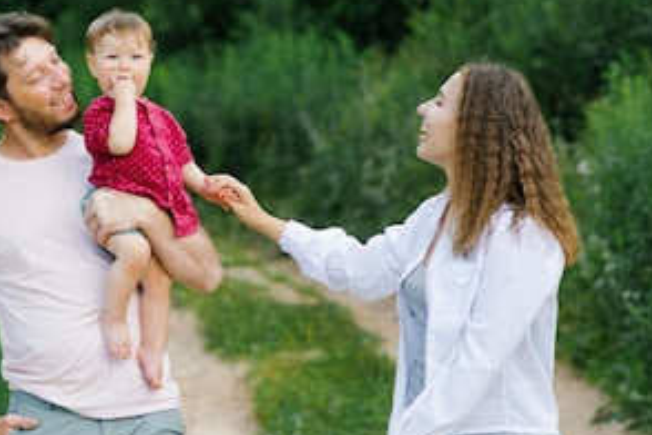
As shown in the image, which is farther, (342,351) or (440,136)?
(342,351)

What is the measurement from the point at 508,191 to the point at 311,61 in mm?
12288

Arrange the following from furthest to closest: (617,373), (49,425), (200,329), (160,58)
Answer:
(160,58), (200,329), (617,373), (49,425)

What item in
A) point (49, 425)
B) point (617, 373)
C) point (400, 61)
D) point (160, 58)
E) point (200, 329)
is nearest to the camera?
point (49, 425)

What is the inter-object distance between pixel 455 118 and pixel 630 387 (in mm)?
5680

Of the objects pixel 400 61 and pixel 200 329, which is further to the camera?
pixel 400 61

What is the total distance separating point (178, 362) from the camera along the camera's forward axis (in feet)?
37.9

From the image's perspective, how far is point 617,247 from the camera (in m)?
10.8

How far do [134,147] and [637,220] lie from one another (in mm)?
6390

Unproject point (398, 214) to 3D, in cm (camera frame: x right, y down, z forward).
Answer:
(49, -2, 1337)

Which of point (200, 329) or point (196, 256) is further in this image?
point (200, 329)

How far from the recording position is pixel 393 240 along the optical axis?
4.73 m

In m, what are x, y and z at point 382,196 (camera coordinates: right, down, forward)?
(0.39, -0.15, 13.51)

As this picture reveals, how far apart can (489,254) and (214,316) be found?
8050mm

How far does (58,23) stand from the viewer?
21949 millimetres

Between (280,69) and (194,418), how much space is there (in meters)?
6.45

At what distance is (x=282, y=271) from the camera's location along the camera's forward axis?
13.8 metres

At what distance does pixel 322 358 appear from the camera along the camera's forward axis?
11.3m

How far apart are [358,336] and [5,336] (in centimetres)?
718

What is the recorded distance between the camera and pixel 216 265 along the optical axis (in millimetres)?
4747

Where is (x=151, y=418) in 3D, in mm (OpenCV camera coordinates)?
(-410, 474, 4586)

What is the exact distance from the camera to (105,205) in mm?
4514

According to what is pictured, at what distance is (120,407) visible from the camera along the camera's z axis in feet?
14.9
